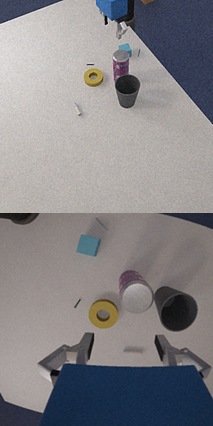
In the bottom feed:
Q: in the tool frame, how should the end effector translate to align with the block?

The gripper is lined up with the block once it moves 65 mm to the left and 98 mm up.

Should the TCP slide left or right to align with the driver bit?

Aligning the TCP with the driver bit requires a shift to the left.

How much space is there between your fingertips and the cup?

Straight-line range from the fingertips to the cup: 236 mm.

hmm, the roll of tape... left of my hand or right?

The roll of tape lies to the gripper's left.

Find how much the driver bit is above or below the end effector axis, per the wrist camera.

In the gripper frame, the vertical correction needed to align with the driver bit is 147 mm up.

